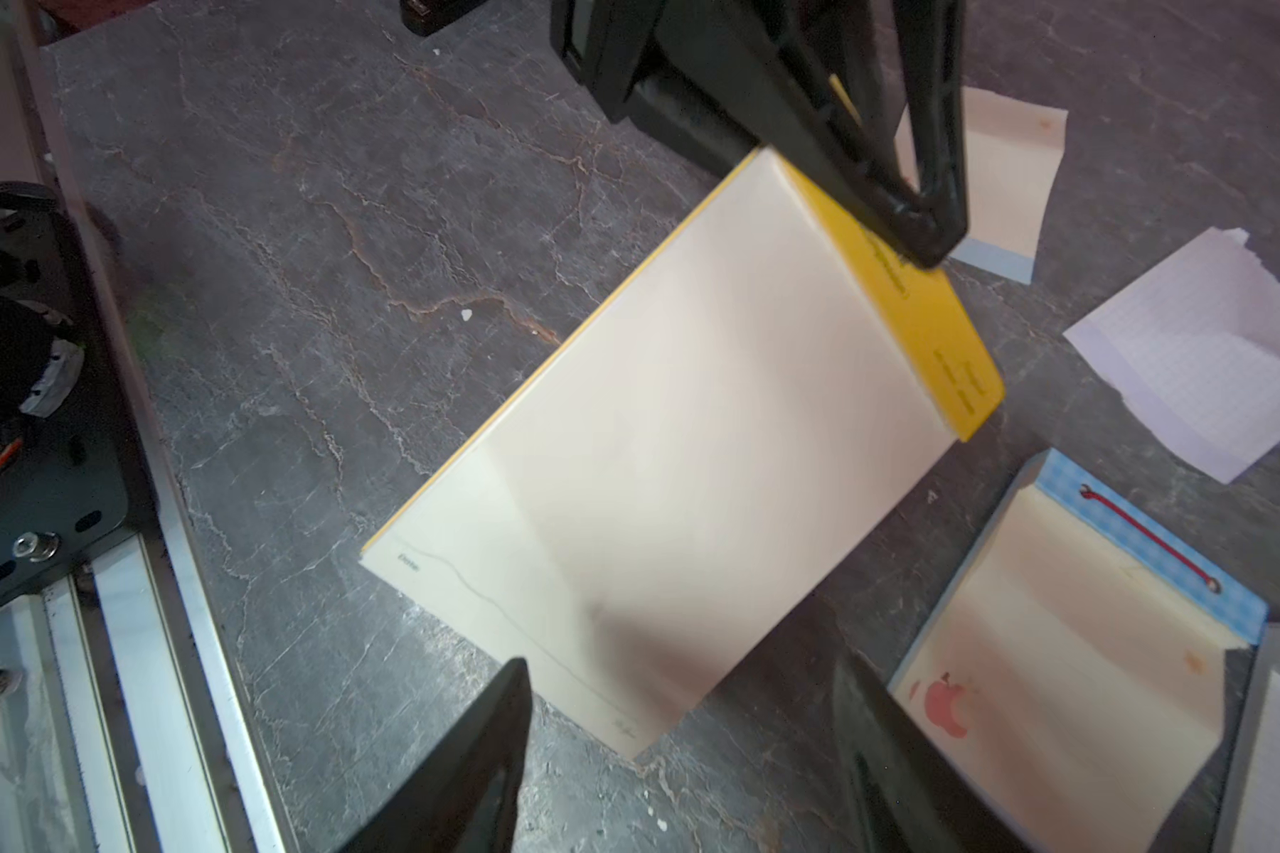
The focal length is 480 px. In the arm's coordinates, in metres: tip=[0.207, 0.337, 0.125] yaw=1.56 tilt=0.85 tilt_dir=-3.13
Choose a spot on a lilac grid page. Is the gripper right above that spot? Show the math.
Lilac grid page: pixel (1220, 362)
Spot straight below the gripper: (679, 674)
Offset right in the image ~ 0.262 m
Offset up in the image ~ 0.125 m
Image right, in the arm's axes = (cos(yaw), sin(yaw)) = (cos(1.56), sin(1.56)) = (0.011, 1.000)
Image up, in the arm's axes = (-sin(yaw), cos(yaw)) = (-1.000, 0.011)
Move = offset right * image right + offset up * image up = 0.262 * (0.011, 1.000) + 0.125 * (-1.000, 0.011) = (-0.122, 0.263) m
Goal = tip + move = (0.207, 0.337) + (-0.122, 0.263) = (0.085, 0.600) m
Length of the move = sqrt((-0.122)**2 + 0.263**2) = 0.290 m
Lined up (within 0.02 m)? 0.290 >= 0.02, so no
